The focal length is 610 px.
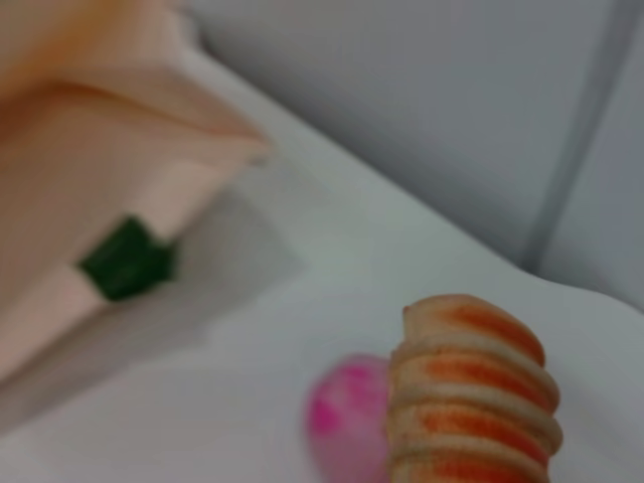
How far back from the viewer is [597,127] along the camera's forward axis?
309 mm

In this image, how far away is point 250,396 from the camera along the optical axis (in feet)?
0.994

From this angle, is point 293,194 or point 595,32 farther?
point 293,194

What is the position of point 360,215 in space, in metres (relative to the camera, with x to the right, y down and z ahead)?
(0.020, -0.017, 0.387)

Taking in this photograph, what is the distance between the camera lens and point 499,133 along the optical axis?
354 mm

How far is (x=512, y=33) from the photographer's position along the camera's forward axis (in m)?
0.308

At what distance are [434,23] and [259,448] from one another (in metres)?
0.240

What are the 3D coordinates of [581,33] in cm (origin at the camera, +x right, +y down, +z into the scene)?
(11.6, -9.7, 28.4)

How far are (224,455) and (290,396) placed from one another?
4.1 cm

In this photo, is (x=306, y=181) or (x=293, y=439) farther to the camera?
(x=306, y=181)

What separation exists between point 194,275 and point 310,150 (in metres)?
0.129

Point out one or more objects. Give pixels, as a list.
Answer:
- pink ball (348,418)
- bread (473,392)

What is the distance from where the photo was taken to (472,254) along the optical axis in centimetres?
37.3

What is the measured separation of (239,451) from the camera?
284 millimetres

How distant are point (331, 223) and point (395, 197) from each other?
48 mm

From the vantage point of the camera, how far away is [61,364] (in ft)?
0.981

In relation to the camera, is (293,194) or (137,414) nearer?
(137,414)

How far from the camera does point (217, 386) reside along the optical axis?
0.995 ft
